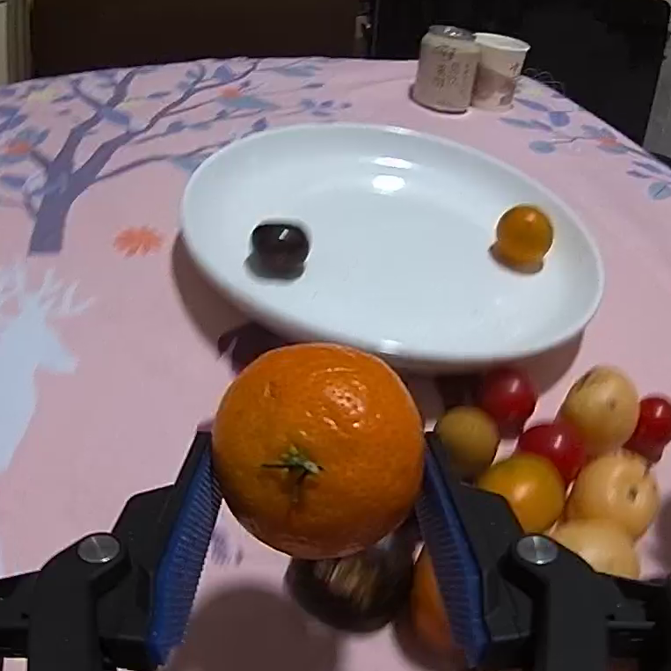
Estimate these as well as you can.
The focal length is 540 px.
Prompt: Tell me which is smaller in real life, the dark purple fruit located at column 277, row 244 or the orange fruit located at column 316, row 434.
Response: the dark purple fruit

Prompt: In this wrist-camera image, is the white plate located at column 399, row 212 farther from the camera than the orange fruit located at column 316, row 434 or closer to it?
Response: farther

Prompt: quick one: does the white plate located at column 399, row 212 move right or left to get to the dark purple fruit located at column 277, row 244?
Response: left

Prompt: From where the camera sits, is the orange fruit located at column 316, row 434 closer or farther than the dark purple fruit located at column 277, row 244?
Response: closer

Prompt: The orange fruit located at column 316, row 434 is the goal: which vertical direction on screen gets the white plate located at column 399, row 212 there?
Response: down

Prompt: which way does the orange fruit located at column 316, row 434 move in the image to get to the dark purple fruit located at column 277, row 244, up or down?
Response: up

